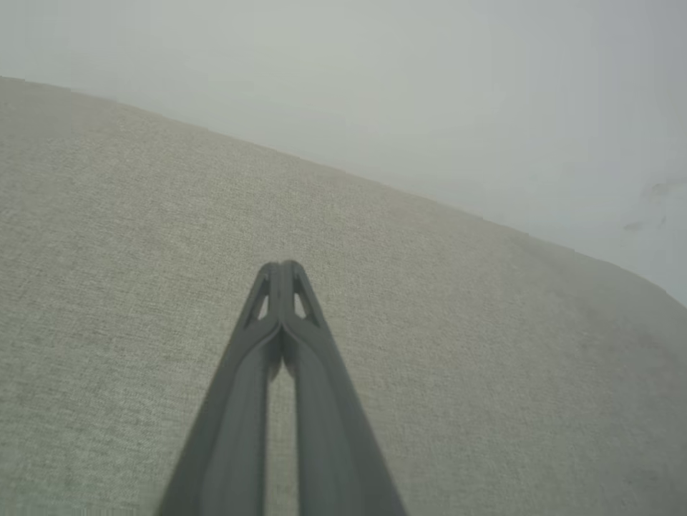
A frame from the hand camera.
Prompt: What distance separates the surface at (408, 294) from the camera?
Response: 30.1 cm

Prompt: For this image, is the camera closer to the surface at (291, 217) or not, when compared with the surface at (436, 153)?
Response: yes

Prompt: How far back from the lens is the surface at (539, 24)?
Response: 54.2 cm

